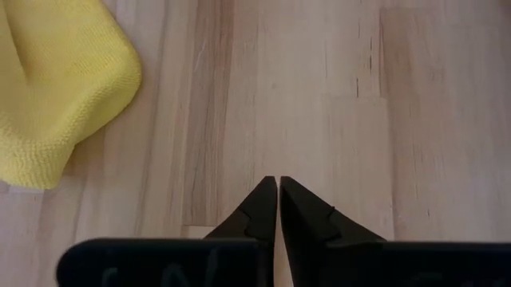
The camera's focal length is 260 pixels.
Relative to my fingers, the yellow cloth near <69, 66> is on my left.
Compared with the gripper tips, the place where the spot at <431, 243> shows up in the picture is lower.
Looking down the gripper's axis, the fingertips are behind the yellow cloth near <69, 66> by 7 centimetres.
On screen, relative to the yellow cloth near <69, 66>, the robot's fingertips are lower.
